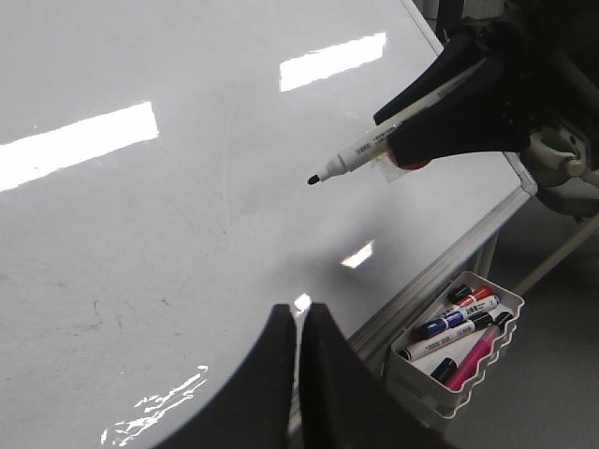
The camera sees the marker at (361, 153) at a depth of 26.5 cm.
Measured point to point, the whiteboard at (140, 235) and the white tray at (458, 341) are 43.7 cm apart.
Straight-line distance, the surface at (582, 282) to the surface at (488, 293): 146.0 cm.
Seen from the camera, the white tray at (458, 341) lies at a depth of 56.7 cm.
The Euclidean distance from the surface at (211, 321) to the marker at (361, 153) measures 13.2 cm.
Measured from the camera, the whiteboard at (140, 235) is 27.1 cm away.
